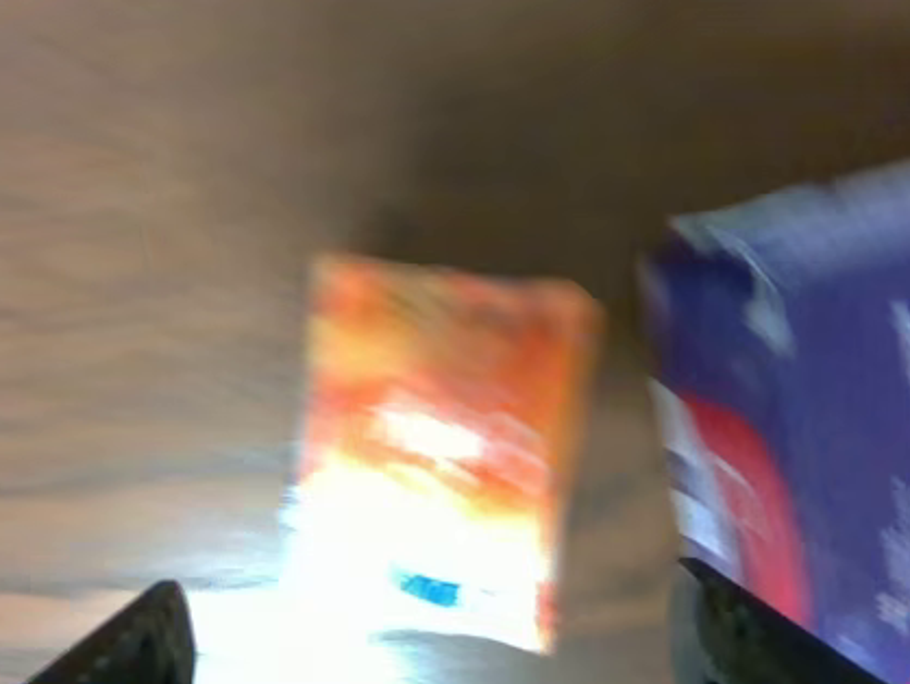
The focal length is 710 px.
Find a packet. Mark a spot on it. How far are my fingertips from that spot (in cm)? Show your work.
Where the fingertips would meet: at (410, 633), depth ~ 9.5 cm
Packet: at (449, 353), depth ~ 13.4 cm
Ahead = object depth - fingertip depth = 13.4 - 9.5 = 3.9 cm
Right of the fingertips ~ 0.7 cm
Down from the fingertips ~ -3.9 cm
Total distance = sqrt(ahead**2 + right**2 + down**2) = sqrt(3.9**2 + 0.7**2 + (-3.9)**2) = 5.6 cm
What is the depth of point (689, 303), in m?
0.163
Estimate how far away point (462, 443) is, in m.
0.135
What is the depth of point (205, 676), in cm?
17.3
